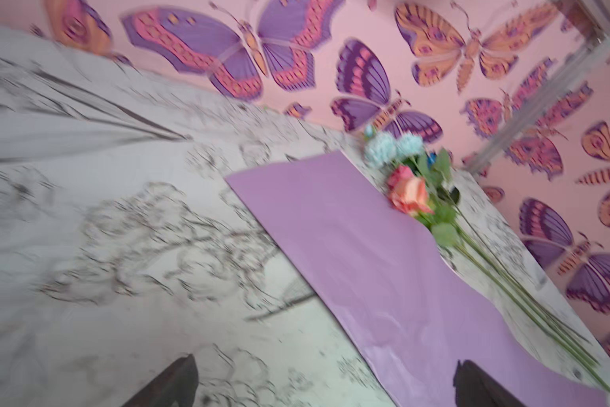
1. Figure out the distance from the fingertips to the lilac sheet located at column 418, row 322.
approximately 29 centimeters
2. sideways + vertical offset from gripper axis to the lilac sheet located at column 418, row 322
13 centimeters to the right, then 18 centimeters down
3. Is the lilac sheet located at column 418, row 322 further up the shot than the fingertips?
yes
